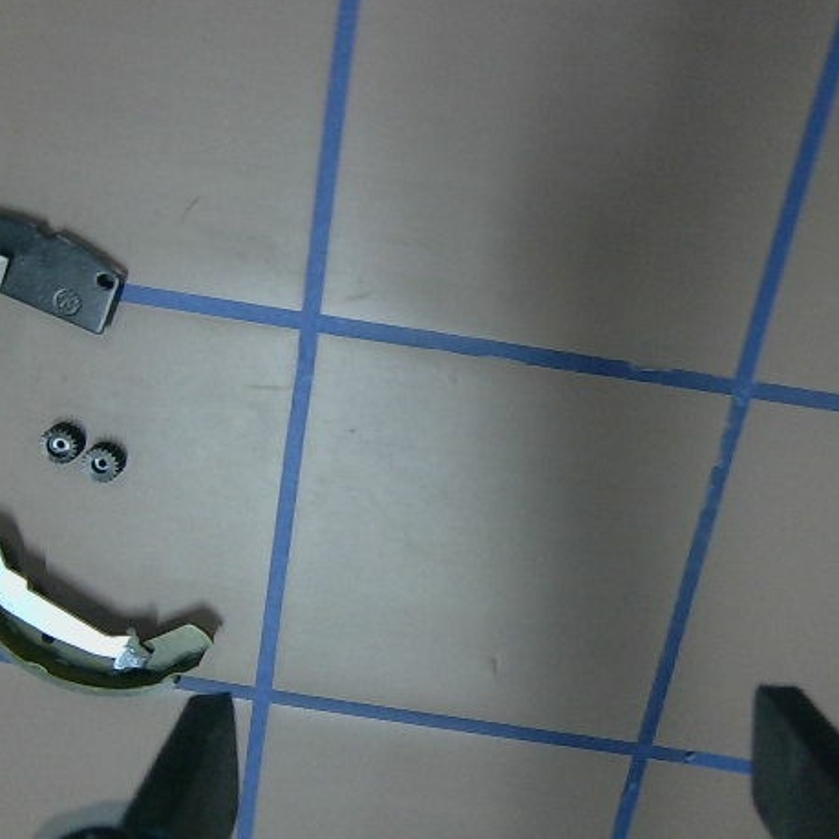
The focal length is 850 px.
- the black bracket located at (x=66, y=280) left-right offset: 21 cm to the left
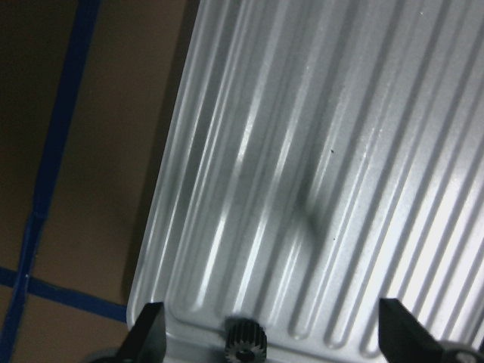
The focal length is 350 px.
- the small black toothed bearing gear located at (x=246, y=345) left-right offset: 1 cm to the left
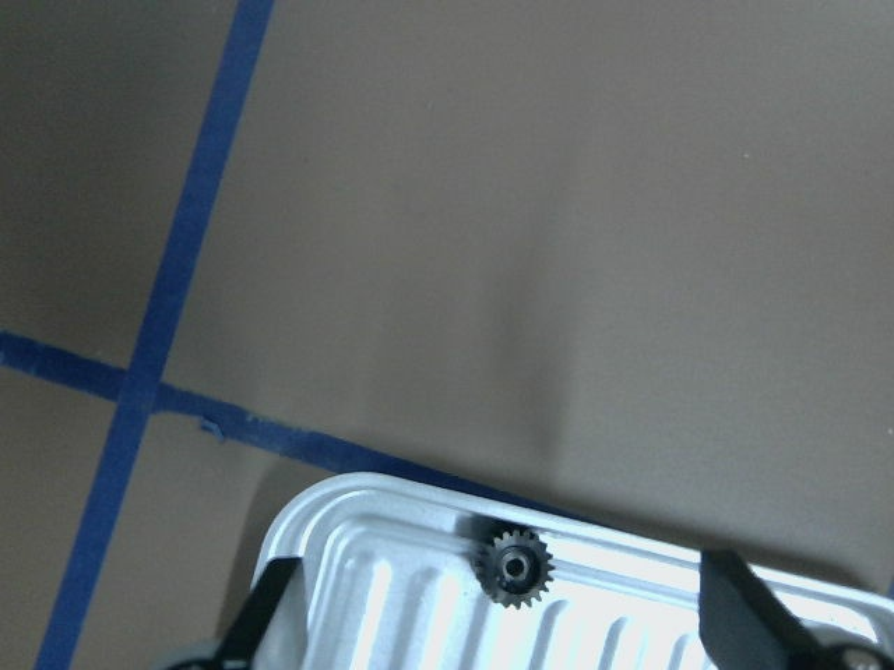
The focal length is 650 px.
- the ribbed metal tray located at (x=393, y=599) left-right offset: 3 cm to the left
